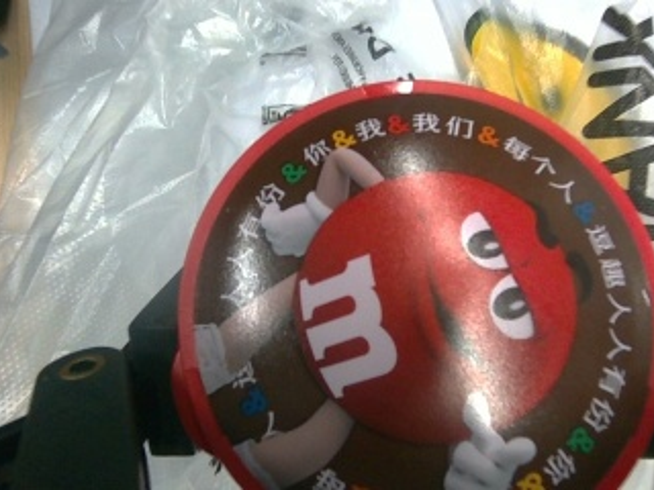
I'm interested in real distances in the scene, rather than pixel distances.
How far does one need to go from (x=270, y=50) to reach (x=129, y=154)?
0.210ft

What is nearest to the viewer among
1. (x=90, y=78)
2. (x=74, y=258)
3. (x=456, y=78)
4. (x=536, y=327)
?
(x=536, y=327)

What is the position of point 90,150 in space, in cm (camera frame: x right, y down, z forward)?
(-7.1, -2.9, 13.8)

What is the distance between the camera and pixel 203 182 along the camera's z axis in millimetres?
182

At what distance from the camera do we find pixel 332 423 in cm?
4.8

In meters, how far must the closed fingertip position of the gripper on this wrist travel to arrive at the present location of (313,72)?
0.117

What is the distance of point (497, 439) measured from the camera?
0.046 m

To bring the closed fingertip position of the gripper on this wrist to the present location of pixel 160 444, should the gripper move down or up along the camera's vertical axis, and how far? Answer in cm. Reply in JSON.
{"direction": "down", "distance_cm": 2.0}

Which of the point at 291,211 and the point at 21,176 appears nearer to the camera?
the point at 291,211

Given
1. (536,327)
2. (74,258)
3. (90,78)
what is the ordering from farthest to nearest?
(90,78) > (74,258) > (536,327)

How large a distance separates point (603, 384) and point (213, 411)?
44 millimetres

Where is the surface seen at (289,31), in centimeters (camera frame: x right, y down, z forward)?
(-1.4, -8.0, 16.6)

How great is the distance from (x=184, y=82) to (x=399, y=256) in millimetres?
132

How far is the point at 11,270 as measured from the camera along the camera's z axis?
4.78 inches

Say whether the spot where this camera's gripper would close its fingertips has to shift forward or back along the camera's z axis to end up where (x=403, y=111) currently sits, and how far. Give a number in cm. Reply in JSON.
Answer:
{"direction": "back", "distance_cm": 5.5}

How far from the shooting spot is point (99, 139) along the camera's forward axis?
0.461 feet

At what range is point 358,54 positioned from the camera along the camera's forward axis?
0.608 feet

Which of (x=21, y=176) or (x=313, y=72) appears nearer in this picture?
(x=21, y=176)

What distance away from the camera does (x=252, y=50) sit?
16.1 centimetres

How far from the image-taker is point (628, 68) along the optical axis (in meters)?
0.144

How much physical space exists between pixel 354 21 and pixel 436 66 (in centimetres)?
4.2

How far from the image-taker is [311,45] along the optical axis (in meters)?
0.196

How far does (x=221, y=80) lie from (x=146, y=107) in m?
0.027

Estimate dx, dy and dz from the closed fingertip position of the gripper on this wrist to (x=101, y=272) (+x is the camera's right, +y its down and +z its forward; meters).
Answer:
(-0.077, 0.001, 0.013)

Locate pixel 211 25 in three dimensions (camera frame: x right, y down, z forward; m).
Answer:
(-0.040, -0.077, 0.157)

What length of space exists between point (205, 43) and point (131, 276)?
0.277 ft

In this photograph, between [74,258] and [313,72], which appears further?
[313,72]
